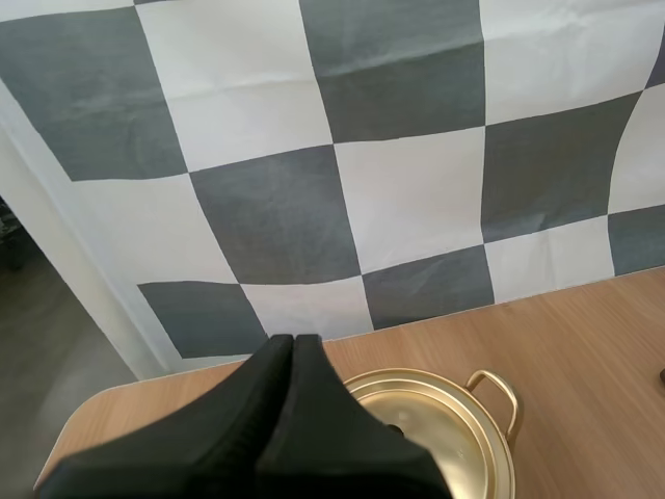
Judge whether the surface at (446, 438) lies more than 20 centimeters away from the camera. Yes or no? yes
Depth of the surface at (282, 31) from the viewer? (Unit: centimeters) Its depth is about 36.5 centimeters.
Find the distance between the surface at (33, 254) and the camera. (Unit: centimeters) That's 261.2 centimeters.
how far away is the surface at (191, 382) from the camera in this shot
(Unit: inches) 19.8 inches or so.
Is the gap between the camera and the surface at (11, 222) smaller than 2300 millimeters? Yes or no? no
